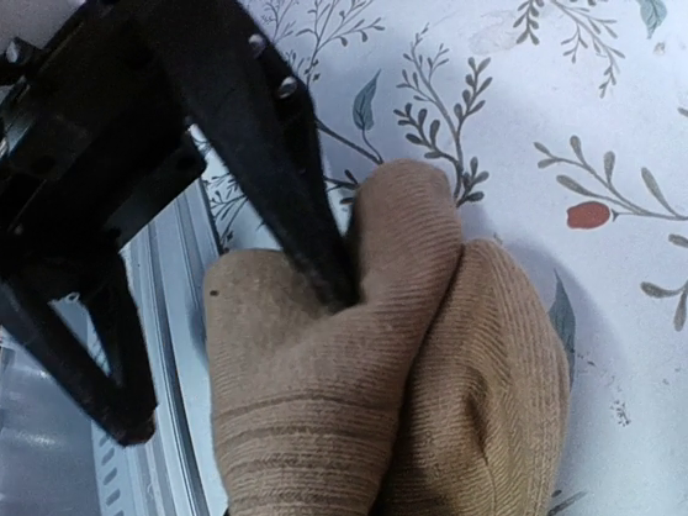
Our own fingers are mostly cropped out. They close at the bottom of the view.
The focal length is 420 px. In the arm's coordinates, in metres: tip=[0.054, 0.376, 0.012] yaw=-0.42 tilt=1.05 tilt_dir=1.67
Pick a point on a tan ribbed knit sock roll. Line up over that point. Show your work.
Tan ribbed knit sock roll: at (308, 382)
Spot straight below the gripper: (301, 508)
Offset right in the image ≈ 0.026 m
Offset up in the image ≈ 0.025 m
Image right, in the arm's axes = (cos(yaw), sin(yaw)) = (cos(-0.42), sin(-0.42)) = (0.913, -0.408)
Image up, in the arm's axes = (-sin(yaw), cos(yaw)) = (0.408, 0.913)
Move = offset right · image right + offset up · image up = 0.026 · (0.913, -0.408) + 0.025 · (0.408, 0.913) = (0.034, 0.012) m
Goal = tip + move = (0.054, 0.376) + (0.034, 0.012) = (0.088, 0.388) m
Distance to move = √(0.034² + 0.012²) = 0.036 m
Already lined up (within 0.02 m)? 0.036 ≥ 0.02, so no
